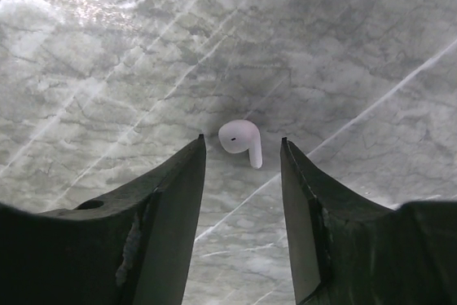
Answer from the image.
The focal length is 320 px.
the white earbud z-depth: 15.5 centimetres
